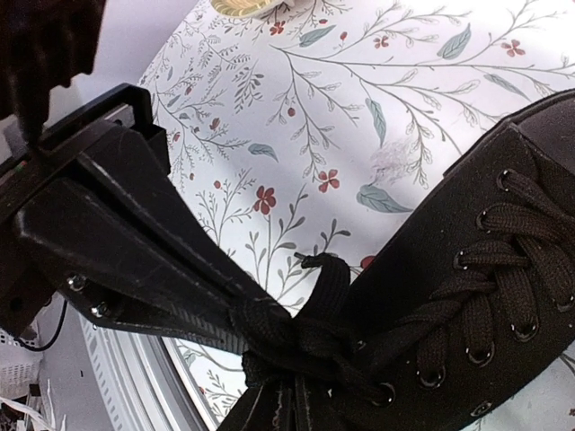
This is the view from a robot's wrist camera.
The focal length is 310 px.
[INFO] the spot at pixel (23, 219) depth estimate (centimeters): 5.8
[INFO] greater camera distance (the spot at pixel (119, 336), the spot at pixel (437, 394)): spot at pixel (119, 336)
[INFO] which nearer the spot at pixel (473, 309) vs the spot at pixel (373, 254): spot at pixel (473, 309)
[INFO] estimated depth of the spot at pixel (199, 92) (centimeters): 28.2
